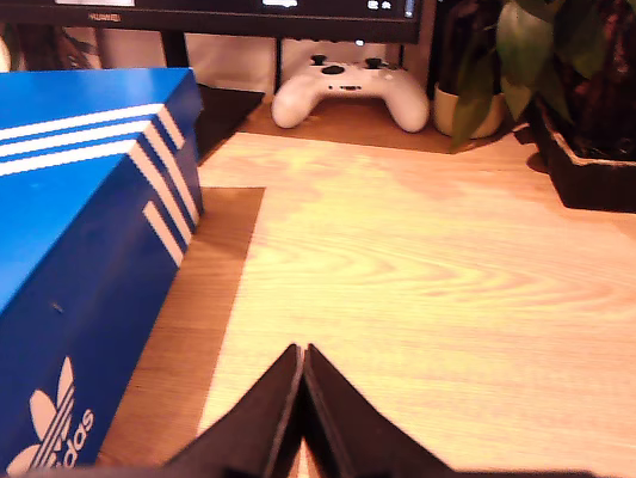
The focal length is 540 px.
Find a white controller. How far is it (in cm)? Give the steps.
Pixel: (322, 80)
Edge pixels: (280, 90), (425, 96)
Apparent size = sqrt((425 - 280)^2 + (96 - 90)^2) = 145 px
True size: about 14.7 cm
Distance from the camera = focal length * true size / apparent size = 540 * 14.7 / 145 = 54.7 cm
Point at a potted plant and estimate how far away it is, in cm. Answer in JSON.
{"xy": [581, 26], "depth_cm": 38.3}
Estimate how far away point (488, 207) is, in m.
0.43
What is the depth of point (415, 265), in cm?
37.1
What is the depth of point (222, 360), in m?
0.30
